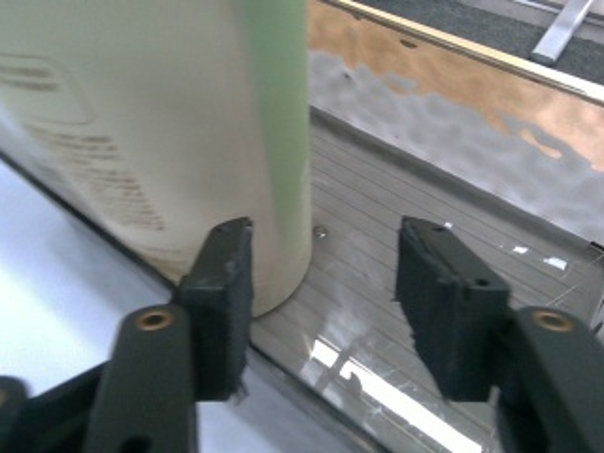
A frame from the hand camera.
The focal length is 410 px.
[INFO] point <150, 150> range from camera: 3.4 in.
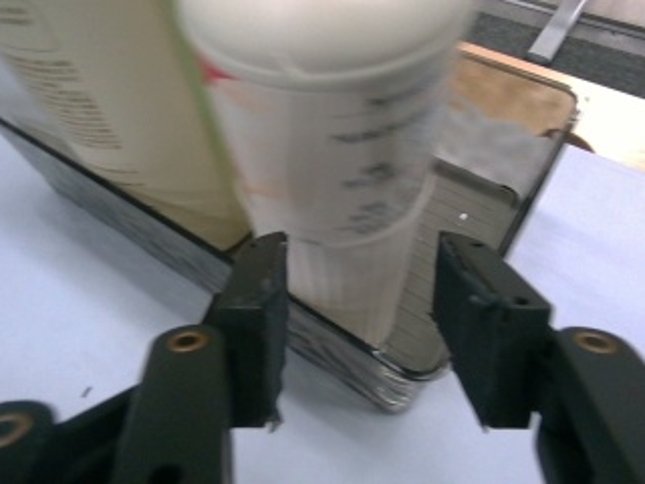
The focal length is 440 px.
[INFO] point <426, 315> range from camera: 8.8 in.
